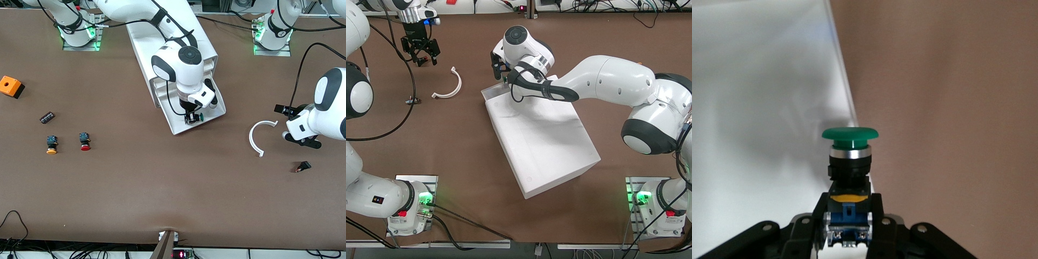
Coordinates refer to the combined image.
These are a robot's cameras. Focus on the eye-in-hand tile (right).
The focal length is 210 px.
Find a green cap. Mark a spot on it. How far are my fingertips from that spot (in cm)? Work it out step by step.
Where the fingertips would meet: at (852, 206), depth ≈ 16.4 cm
Green cap: at (850, 135), depth ≈ 13.4 cm
Ahead = object depth - fingertip depth = 13.4 - 16.4 = -3.0 cm
Right of the fingertips ≈ 0.1 cm
Down from the fingertips ≈ -5.6 cm
Total distance = sqrt(ahead^2 + right^2 + down^2) = sqrt((-3.0)^2 + 0.1^2 + (-5.6)^2) = 6.4 cm
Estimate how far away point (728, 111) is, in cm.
18.4
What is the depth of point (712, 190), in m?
0.189
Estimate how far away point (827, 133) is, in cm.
13.8
